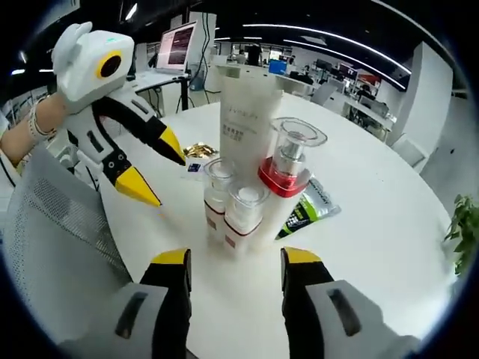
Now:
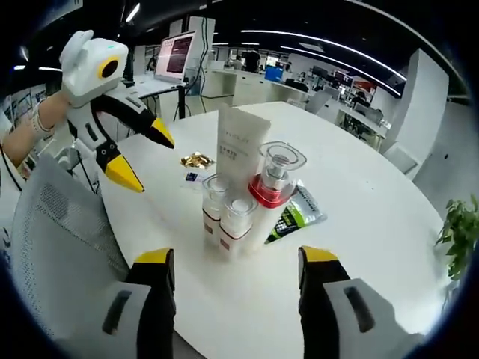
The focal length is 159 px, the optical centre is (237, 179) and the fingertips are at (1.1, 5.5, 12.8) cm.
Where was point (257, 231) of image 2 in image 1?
[267, 225]
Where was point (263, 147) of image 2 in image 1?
[276, 122]
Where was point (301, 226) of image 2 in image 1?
[313, 220]
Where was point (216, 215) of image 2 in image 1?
[220, 207]
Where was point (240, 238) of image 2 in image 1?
[248, 234]
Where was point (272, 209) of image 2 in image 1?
[286, 199]
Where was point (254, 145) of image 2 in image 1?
[264, 121]
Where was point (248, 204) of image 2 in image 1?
[258, 192]
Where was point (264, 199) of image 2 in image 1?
[277, 185]
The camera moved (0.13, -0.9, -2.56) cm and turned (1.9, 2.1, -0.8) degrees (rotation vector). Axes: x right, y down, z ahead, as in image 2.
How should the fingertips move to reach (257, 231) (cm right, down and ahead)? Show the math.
Match in image 1: (267, 225)
Lens distortion: small
With the camera's turn undone = (267, 225) rotated by (-1.9, -2.1, 0.8) degrees = (261, 231)
Disparity in x = 261 − 257 = 4 px, too small to triangulate
Estimated depth ≈ 17.5 cm
Right of the camera ≈ 2.3 cm
Down from the camera ≈ 6.0 cm
From the fingertips = (right, down, depth) − fingertips = (2.3, 6.0, 17.5) − (1.1, 5.5, 12.8) = (1.2, 0.5, 4.7) cm
Between the fingers? no
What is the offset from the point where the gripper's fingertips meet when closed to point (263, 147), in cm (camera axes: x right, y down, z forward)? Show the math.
Match in image 1: (276, 122)
Lens distortion: too large to triangulate
Estimated depth ≈ 13.4 cm
Right of the camera = (x − centre x) × depth / focal length = (263 − 237) × 13.4 / 159 = 2.2 cm
Down from the camera = (y − centre y) × depth / focal length = (147 − 179) × 13.4 / 159 = -2.7 cm
From the fingertips = (right, down, depth) − fingertips = (2.2, -2.7, 13.4) − (1.1, 5.5, 12.8) = (1.1, -8.2, 0.6) cm
Between the fingers? no
